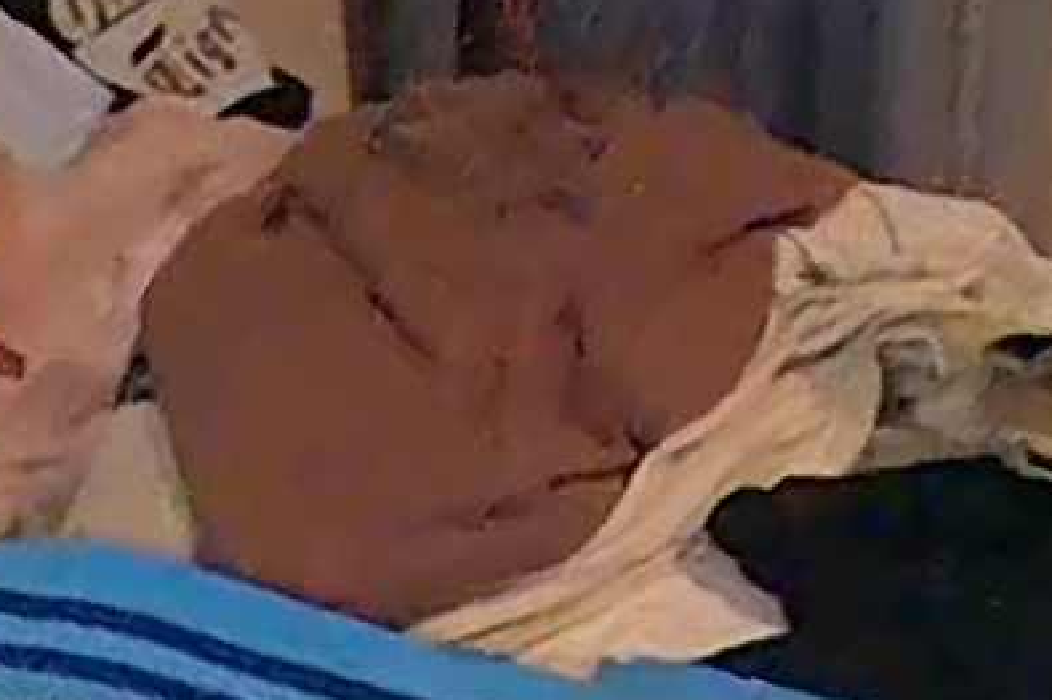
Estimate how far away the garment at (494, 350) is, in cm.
64.9
